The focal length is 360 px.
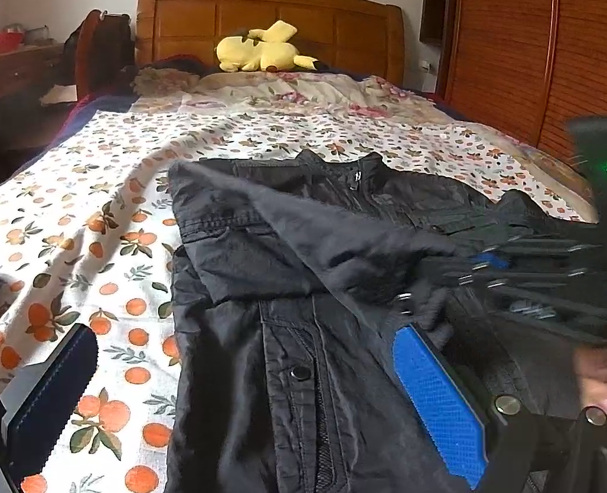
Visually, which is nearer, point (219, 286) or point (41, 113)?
point (219, 286)

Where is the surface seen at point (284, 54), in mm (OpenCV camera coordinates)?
(-66, -902, 1541)

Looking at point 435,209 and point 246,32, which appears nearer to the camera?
point 435,209

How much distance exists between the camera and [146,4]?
1.45 m

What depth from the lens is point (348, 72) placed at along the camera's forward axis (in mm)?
1724

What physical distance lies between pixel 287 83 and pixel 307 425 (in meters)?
1.51

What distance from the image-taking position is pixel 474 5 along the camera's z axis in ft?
4.27

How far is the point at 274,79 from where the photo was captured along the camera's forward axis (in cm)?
148.4

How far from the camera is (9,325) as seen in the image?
8.99 inches

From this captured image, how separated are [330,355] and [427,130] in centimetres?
100.3

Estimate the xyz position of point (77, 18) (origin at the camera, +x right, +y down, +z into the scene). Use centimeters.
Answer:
(-120.8, -126.8, 142.3)

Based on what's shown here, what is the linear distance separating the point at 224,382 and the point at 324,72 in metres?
1.62

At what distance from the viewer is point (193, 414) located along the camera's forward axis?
0.21 m

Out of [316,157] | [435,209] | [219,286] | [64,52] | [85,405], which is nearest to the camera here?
[85,405]

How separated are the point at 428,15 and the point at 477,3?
1.889 ft

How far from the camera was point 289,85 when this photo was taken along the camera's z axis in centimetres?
144.6

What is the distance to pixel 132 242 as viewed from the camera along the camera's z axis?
0.40m
